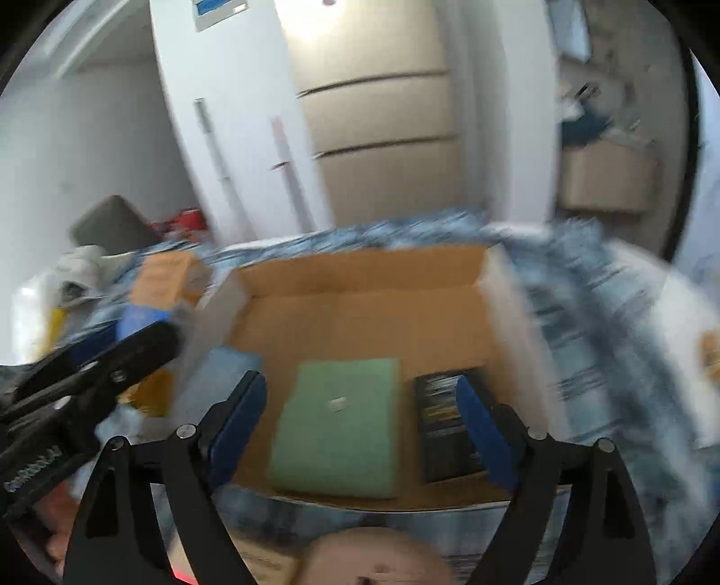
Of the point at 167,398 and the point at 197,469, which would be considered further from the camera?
the point at 167,398

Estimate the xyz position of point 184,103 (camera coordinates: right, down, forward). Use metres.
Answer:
(-1.031, -1.162, 1.072)

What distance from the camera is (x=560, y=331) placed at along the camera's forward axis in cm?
16.9

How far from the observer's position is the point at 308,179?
4.700 feet

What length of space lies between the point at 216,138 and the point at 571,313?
1747 millimetres

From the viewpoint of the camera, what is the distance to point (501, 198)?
43.49 inches

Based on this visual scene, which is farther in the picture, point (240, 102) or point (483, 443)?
point (240, 102)

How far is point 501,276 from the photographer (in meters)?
0.18

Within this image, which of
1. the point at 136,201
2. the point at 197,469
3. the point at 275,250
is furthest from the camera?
the point at 136,201

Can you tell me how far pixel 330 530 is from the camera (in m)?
0.11

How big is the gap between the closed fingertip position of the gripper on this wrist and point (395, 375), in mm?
56

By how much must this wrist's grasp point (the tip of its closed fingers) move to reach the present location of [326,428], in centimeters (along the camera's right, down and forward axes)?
(-2.0, 4.0, 2.3)

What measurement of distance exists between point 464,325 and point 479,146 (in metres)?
1.42

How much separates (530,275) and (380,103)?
84.6 cm

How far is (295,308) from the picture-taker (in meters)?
0.25

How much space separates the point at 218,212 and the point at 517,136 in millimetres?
1727

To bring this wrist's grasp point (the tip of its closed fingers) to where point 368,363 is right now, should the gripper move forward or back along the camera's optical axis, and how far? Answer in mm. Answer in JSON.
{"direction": "forward", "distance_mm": 59}

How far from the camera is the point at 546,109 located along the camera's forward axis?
2.326 ft

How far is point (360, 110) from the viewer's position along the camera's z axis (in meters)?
0.78

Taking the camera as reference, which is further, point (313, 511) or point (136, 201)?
point (136, 201)

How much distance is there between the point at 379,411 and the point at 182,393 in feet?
0.45

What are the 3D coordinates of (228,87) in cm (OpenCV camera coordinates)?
(-71.0, -116.0, 104.1)

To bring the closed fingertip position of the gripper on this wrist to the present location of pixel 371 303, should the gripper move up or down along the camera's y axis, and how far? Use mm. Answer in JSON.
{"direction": "up", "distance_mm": 34}

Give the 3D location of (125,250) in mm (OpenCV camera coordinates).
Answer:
(-795, -169, 680)

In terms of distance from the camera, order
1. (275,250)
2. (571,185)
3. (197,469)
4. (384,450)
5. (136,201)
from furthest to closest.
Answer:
1. (136,201)
2. (571,185)
3. (275,250)
4. (384,450)
5. (197,469)

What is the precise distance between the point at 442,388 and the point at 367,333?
0.271 feet

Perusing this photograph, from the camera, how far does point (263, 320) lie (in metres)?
0.24
